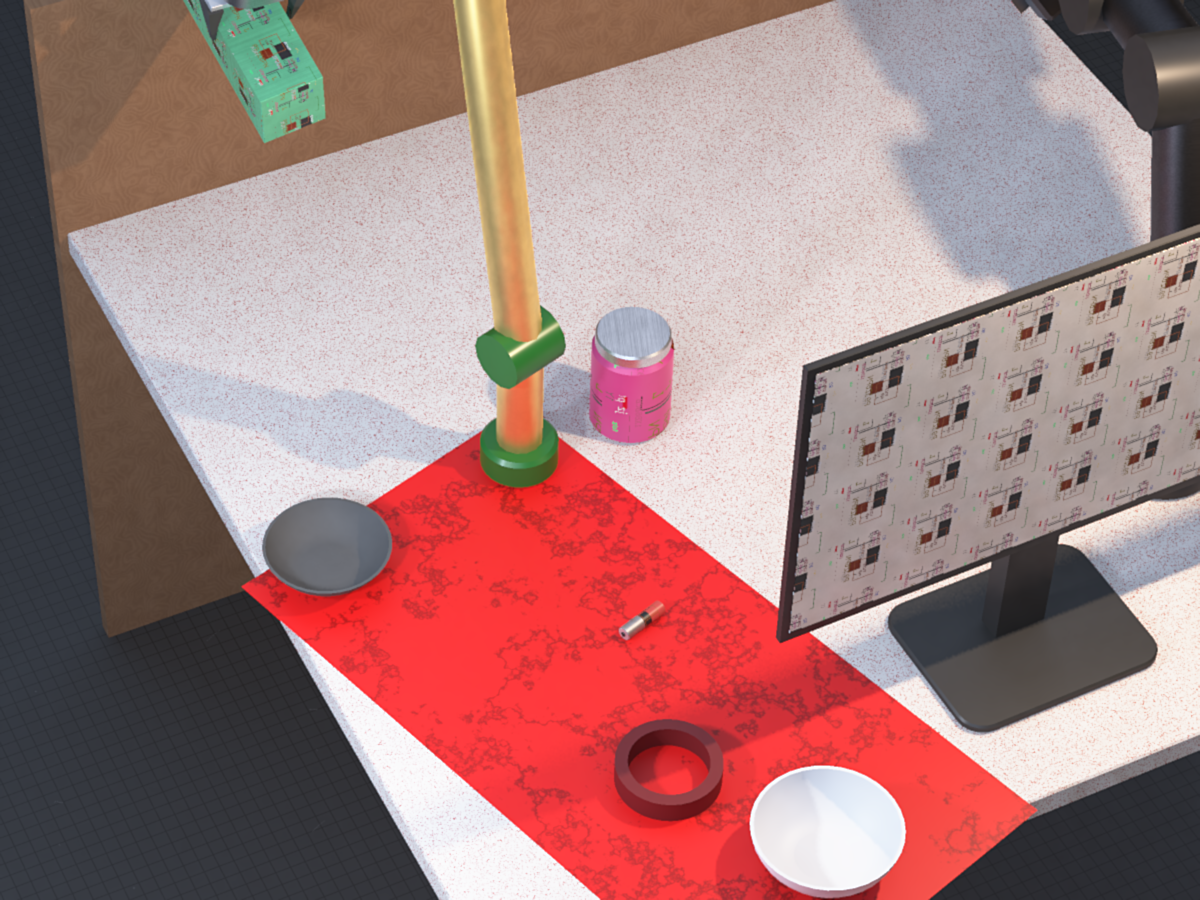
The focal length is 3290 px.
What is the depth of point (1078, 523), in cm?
304.5
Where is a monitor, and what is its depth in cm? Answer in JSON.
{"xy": [999, 478], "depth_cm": 293.3}
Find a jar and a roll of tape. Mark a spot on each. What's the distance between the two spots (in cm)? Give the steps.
Jar: at (631, 375), depth ≈ 323.2 cm
Roll of tape: at (668, 802), depth ≈ 296.5 cm
Offset across the image ≈ 39.2 cm
Depth offset = 323.2 - 296.5 = 26.7 cm
Distance = √(offset across the image² + depth offset²) = √(39.2² + 26.7²) = 47.4 cm
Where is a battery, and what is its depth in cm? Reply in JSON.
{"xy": [642, 620], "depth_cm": 312.8}
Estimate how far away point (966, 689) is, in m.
3.084
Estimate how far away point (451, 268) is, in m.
3.480
